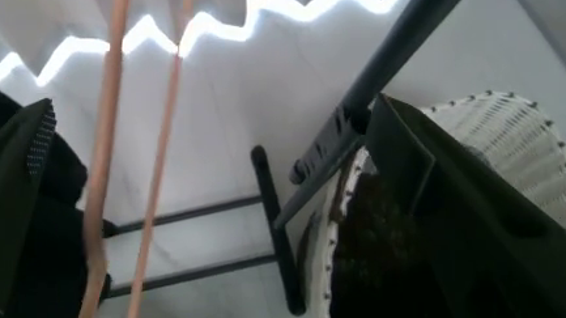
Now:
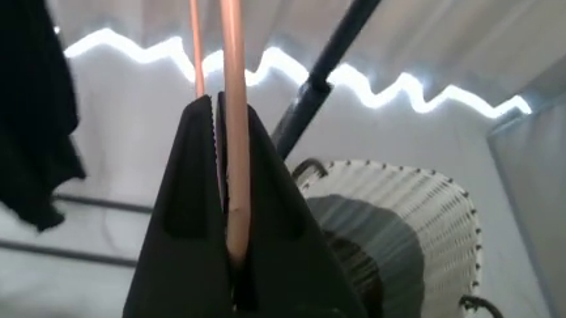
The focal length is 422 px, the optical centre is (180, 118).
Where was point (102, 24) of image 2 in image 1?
[62, 34]
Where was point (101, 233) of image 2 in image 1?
[157, 252]
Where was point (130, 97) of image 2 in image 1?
[125, 100]
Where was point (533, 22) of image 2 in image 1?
out of view
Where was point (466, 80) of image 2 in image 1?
out of view
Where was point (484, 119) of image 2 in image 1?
out of view
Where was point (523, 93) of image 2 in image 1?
out of view
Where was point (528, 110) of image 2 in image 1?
out of view
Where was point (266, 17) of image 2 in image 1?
out of view
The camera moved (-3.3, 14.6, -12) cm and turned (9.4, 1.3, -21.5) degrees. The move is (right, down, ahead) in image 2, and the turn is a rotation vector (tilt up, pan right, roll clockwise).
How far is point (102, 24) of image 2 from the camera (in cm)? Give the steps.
Match in image 1: (62, 34)
Lens distortion: small
With the camera's turn undone = (62, 34) rotated by (-9.4, -1.3, 21.5) degrees = (81, 64)
Parallax in y = 64 - 24 = 40 px
Pixels from centre = 64 - 118 = -54 px
Depth = (focal length · move down - pixels from centre · move ahead) / parallax = (422 · 14.6 - (-54) · (-12)) / 40 = (6161.2 - 648) / 40 = 5513.2 / 40 = 137.8 cm
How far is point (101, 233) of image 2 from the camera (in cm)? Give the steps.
Match in image 1: (157, 252)
Lens distortion: small
With the camera's turn undone = (157, 252) rotated by (-9.4, -1.3, 21.5) degrees = (81, 311)
Parallax in y = 311 - 233 = 78 px
Pixels from centre = 311 - 118 = 193 px
Depth = (focal length · move down - pixels from centre · move ahead) / parallax = (422 · 14.6 - 193 · (-12)) / 78 = (6161.2 - (-2316)) / 78 = 8477.2 / 78 = 108.7 cm
